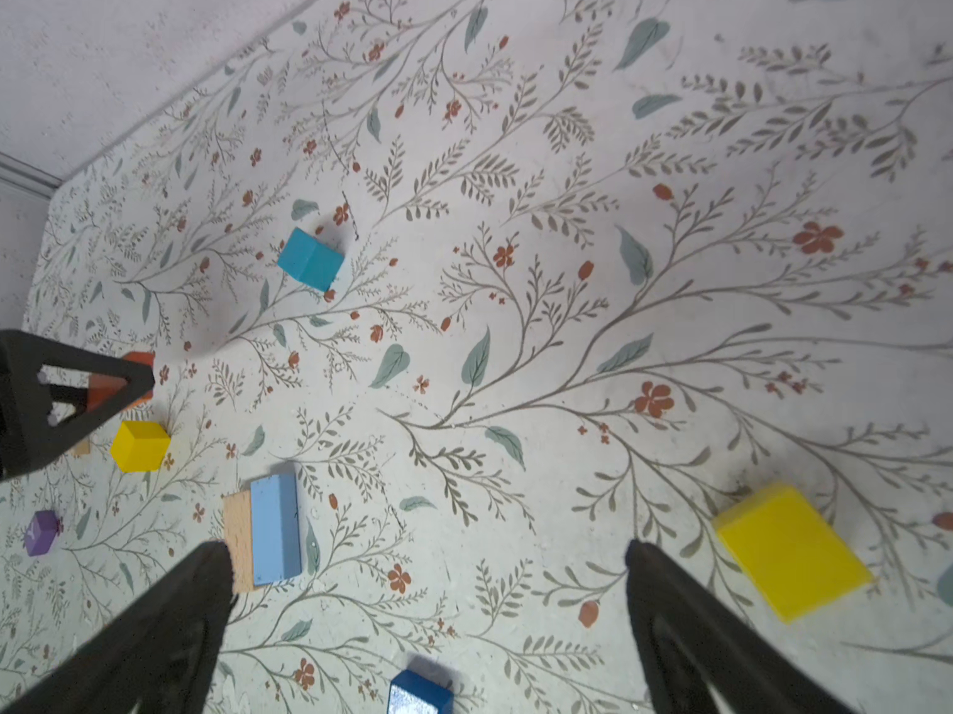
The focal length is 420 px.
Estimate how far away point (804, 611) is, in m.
0.135
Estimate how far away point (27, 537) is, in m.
0.439
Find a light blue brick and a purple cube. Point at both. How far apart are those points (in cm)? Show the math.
Light blue brick: at (272, 492), depth ≈ 27.9 cm
Purple cube: at (41, 532), depth ≈ 43.0 cm
Gap in the image plane ≈ 30.7 cm
Depth gap = 43.0 − 27.9 = 15.1 cm
Straight-line distance = √(gap in the image plane² + depth gap²) = √(30.7² + 15.1²) = 34.2 cm
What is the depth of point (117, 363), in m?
0.254
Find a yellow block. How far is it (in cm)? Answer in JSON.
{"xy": [804, 568], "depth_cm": 13.7}
